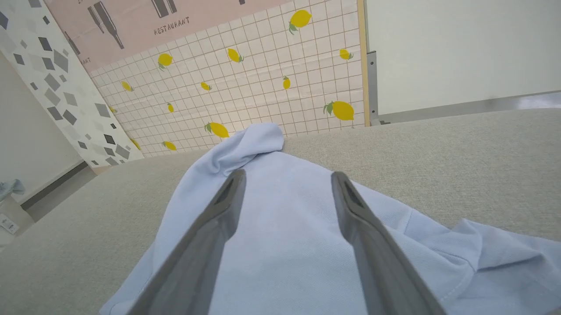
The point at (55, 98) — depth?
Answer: 46.0 inches.
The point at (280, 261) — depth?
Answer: 7.4 inches.
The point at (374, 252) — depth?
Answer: 2.6 inches.
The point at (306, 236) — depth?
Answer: 7.8 inches.
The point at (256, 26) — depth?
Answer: 30.5 inches.
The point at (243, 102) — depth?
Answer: 37.4 inches.
